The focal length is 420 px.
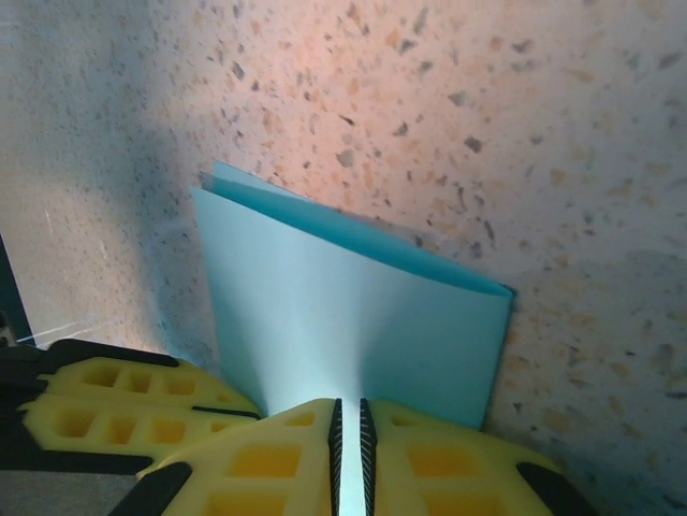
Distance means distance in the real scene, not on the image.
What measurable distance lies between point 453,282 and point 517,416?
25 millimetres

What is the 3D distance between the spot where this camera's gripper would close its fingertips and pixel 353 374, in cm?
1.0

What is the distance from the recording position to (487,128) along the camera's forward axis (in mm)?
62

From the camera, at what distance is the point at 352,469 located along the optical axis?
0.108 m

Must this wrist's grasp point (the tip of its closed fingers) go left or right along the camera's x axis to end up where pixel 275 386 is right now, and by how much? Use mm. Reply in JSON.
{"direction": "left", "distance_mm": 22}

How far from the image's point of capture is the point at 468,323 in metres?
0.072

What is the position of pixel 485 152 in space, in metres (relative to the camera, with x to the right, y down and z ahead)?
(0.021, -0.017, 0.063)

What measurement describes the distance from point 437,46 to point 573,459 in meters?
0.068

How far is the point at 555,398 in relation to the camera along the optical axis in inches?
2.57

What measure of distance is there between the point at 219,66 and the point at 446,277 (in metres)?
0.079

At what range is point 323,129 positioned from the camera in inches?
3.38

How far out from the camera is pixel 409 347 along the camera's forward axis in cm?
8.2

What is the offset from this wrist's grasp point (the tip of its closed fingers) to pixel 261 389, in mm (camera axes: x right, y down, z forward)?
(-28, 6, 40)

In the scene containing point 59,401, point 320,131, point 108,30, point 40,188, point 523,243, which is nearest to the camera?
point 523,243

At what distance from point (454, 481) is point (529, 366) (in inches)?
0.86

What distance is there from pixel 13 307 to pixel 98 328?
0.464m

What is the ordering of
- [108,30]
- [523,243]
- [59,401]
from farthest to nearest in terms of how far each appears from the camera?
[108,30]
[59,401]
[523,243]

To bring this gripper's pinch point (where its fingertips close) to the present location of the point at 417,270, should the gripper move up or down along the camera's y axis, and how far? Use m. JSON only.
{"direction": "up", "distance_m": 0.033}

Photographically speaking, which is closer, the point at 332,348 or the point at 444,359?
the point at 444,359

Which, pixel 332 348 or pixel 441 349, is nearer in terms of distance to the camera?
pixel 441 349

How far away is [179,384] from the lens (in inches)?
5.37

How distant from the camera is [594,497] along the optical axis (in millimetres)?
65

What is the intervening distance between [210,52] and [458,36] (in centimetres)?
7.1

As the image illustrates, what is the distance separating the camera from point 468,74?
0.062 meters

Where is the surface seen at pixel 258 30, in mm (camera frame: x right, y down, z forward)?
(-19, -51, 92)

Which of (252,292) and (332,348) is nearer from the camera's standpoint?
(332,348)

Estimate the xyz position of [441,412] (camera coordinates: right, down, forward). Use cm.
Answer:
(1.9, 2.9, 8.1)
